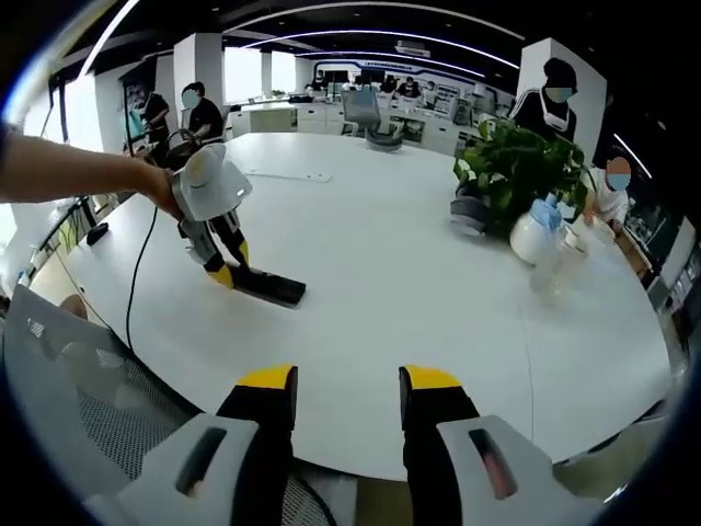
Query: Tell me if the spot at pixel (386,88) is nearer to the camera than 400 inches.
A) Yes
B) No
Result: A
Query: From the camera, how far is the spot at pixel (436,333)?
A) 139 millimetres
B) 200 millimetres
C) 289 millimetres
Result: C
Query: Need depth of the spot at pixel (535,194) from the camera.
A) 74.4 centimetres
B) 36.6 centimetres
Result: B
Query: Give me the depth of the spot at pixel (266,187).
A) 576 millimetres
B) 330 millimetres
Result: A
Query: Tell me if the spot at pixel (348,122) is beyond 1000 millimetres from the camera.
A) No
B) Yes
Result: B
